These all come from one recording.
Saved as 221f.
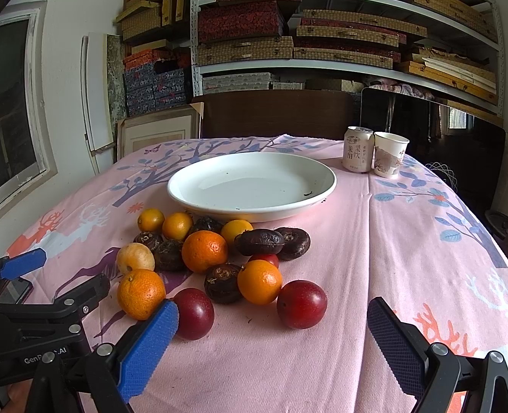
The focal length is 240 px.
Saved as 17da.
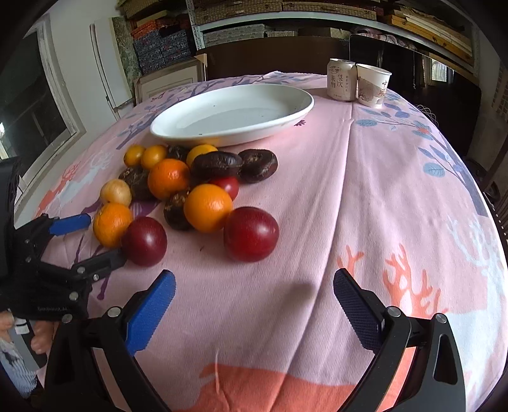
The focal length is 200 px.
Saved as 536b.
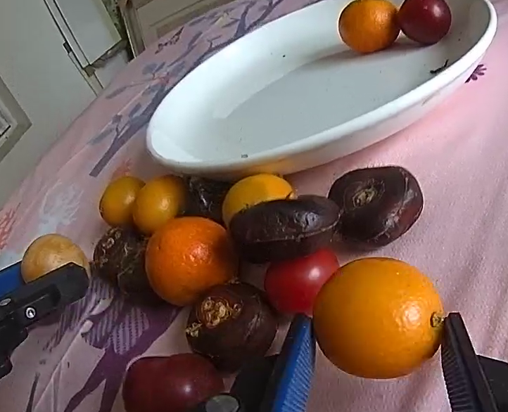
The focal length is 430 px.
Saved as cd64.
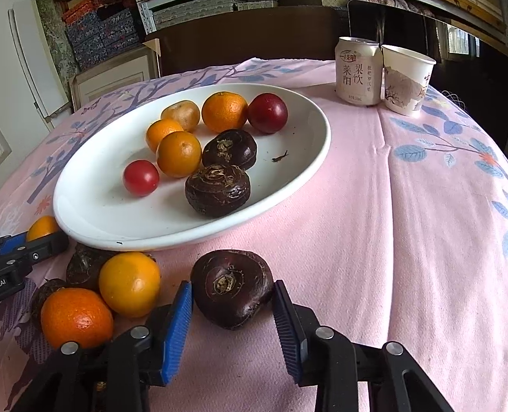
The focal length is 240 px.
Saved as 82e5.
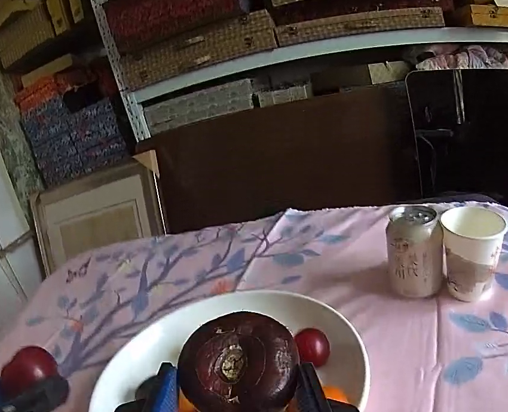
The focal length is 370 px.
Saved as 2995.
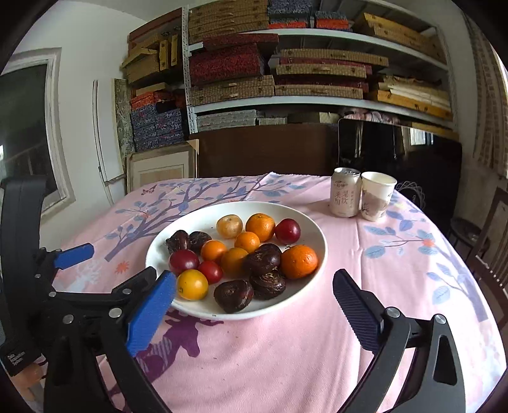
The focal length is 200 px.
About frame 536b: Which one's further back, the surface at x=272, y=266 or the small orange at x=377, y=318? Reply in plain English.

The surface at x=272, y=266, I'd say.

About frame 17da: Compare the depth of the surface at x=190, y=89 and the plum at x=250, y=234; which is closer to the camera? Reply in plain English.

The plum at x=250, y=234 is closer to the camera.

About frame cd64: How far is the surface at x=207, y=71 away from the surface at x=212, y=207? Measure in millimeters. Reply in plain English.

It's about 411mm.

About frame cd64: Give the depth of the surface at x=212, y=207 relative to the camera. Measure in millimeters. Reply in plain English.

Roughly 148mm.

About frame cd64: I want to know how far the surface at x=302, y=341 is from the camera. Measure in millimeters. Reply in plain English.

That's 71mm.

